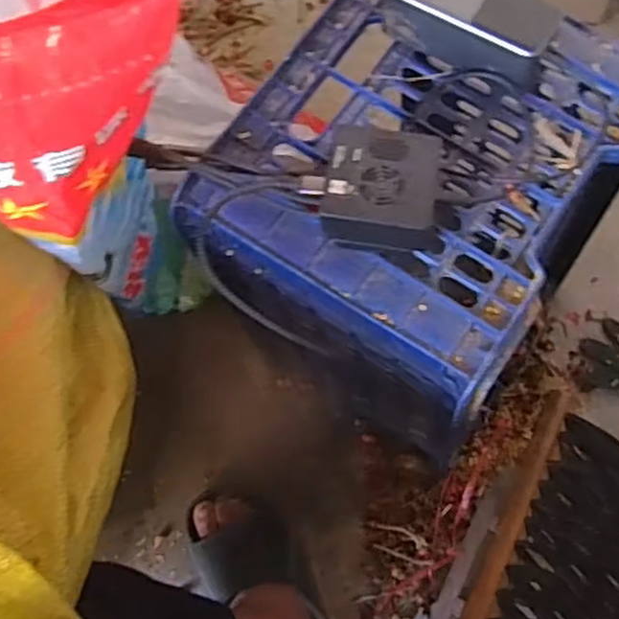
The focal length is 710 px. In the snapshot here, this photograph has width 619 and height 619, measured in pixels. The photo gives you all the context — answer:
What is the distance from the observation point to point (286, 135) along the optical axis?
57.3 centimetres

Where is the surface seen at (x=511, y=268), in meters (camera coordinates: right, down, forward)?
(0.150, -0.029, 0.514)

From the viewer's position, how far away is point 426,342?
0.509 meters

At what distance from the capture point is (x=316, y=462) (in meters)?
0.947

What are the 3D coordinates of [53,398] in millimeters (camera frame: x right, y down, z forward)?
(-168, 61, 493)

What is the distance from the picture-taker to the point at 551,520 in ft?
2.190

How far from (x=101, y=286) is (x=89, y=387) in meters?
0.096

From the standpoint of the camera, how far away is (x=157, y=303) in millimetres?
799

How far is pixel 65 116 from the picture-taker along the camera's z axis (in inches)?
15.66

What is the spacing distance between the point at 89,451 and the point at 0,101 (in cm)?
23.6

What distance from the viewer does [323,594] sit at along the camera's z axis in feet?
2.888

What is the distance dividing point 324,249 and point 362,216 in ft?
0.191

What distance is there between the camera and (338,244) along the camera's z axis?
53.4 centimetres

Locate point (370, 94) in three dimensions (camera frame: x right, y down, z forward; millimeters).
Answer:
(52, -170, 578)

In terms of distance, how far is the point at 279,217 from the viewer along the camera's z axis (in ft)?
1.817
